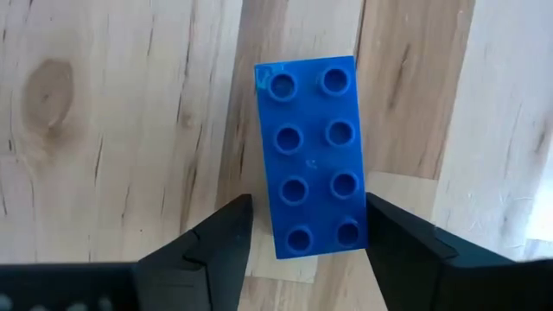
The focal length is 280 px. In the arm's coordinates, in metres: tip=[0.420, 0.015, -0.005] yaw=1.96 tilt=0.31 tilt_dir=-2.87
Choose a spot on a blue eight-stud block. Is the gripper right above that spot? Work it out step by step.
Blue eight-stud block: pixel (311, 155)
Spot straight below the gripper: (308, 202)
Offset right in the picture ≈ -0.002 m
Offset up in the picture ≈ 0.019 m
Picture right, in the arm's axes = (cos(yaw), sin(yaw)) = (cos(1.96), sin(1.96)) = (-0.379, 0.925)
Picture up, in the arm's axes = (-sin(yaw), cos(yaw)) = (-0.925, -0.379)
Move = offset right × picture right + offset up × picture up = -0.002 × (-0.379, 0.925) + 0.019 × (-0.925, -0.379) = (-0.017, -0.009) m
Target = tip + move = (0.420, 0.015) + (-0.017, -0.009) = (0.403, 0.006) m
Length of the move = √((-0.017)² + (-0.009)²) = 0.019 m
Lined up (within 0.02 m)? 0.019 < 0.02, so yes
